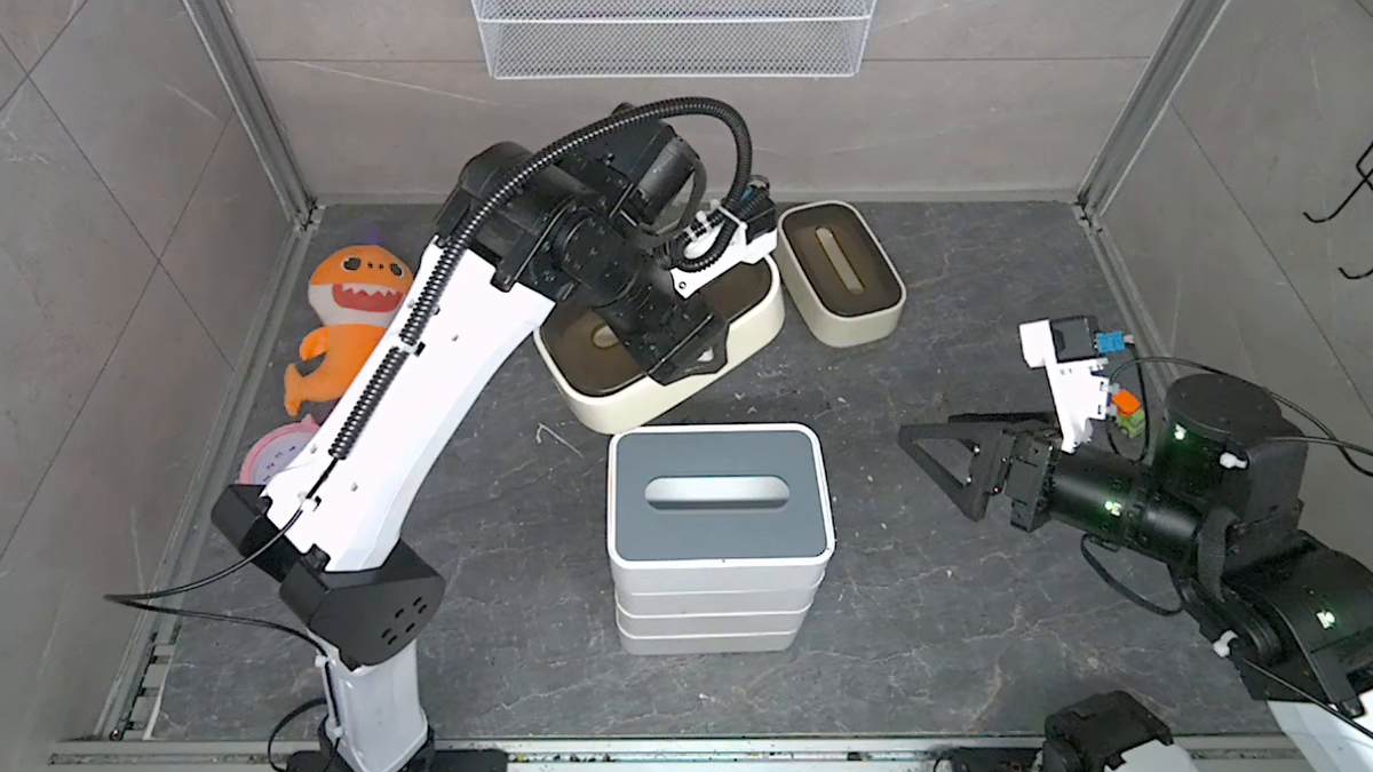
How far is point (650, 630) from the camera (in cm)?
79.7
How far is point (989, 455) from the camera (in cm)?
55.0
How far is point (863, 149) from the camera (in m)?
1.21
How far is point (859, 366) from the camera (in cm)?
105.1
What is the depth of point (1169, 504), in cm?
52.0
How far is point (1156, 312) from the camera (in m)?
1.16
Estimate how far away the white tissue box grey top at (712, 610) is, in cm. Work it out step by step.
Edge pixels: (614, 613), (811, 607)
Actual size ~ 17.5 cm
Size in the image = sqrt((811 - 614)**2 + (613 - 607)**2) = 197 px
Focal length ~ 830 px
Depth = focal length * actual size / size in the image = 830 * 17.5 / 197 = 73.7 cm
